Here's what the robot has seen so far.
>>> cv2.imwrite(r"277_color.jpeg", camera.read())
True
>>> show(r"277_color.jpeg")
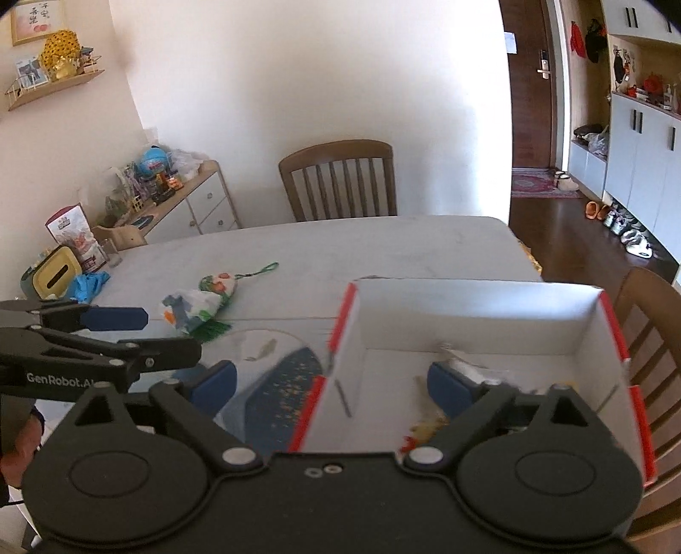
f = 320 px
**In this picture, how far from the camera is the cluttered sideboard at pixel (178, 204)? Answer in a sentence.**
Looking through the camera, the cluttered sideboard at pixel (178, 204) is about 1.047 m away.

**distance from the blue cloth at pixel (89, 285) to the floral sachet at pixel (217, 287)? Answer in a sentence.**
The real-world distance between the blue cloth at pixel (89, 285) and the floral sachet at pixel (217, 287) is approximately 0.498 m.

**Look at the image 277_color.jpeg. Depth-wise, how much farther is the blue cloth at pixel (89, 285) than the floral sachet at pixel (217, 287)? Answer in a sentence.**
Along the optical axis, the blue cloth at pixel (89, 285) is offset behind the floral sachet at pixel (217, 287) by 0.164 m.

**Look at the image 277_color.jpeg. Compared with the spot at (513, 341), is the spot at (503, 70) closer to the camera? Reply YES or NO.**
NO

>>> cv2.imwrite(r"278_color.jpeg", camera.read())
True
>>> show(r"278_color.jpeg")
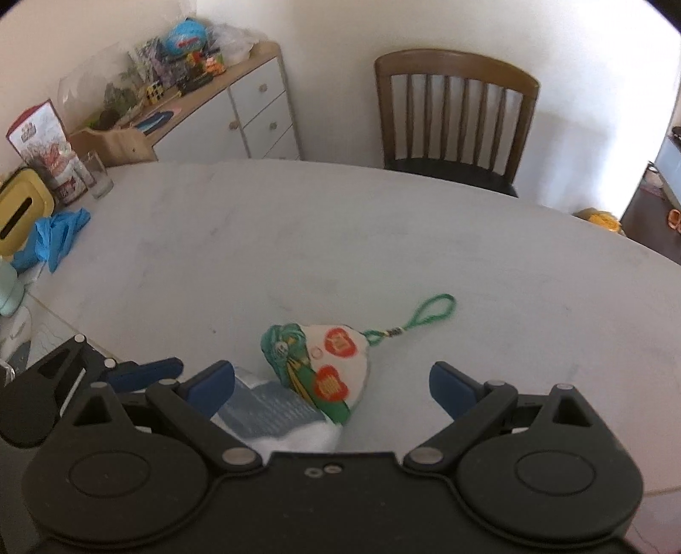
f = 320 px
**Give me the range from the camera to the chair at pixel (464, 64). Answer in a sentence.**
The range from the camera to the chair at pixel (464, 64) is 0.625 m.

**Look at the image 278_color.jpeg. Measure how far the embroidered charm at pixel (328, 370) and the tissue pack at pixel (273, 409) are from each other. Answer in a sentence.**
The embroidered charm at pixel (328, 370) and the tissue pack at pixel (273, 409) sit about 0.043 m from each other.

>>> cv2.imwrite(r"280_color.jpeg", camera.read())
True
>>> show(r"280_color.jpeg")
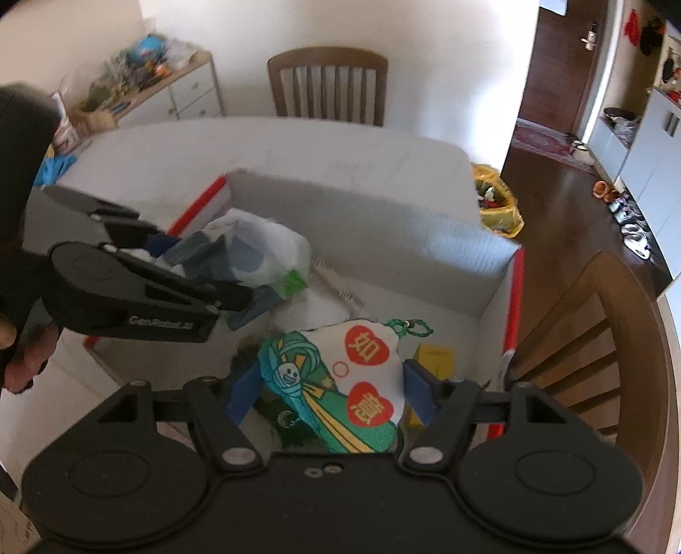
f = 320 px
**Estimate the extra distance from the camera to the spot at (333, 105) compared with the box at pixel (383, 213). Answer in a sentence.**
Behind the box at pixel (383, 213), at a greater camera distance, sits the spot at (333, 105), by 0.850 m.

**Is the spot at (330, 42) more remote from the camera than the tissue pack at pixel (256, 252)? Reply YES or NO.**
YES

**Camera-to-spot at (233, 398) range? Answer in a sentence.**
The depth of the spot at (233, 398) is 0.099 m.

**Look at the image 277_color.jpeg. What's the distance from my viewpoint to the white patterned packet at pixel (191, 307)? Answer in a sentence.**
The camera is separated from the white patterned packet at pixel (191, 307) by 0.448 m.

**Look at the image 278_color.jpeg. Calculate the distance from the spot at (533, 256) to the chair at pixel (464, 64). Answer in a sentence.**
Between the spot at (533, 256) and the chair at pixel (464, 64), the distance is 0.684 m.

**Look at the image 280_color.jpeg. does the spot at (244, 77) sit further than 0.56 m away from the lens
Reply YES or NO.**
YES

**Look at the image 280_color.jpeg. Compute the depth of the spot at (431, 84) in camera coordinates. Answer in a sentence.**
The spot at (431, 84) appears at a camera distance of 0.980 m.

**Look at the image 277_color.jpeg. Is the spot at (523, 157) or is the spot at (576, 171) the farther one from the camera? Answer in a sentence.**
Measured from the camera, the farther of the spot at (523, 157) and the spot at (576, 171) is the spot at (523, 157).

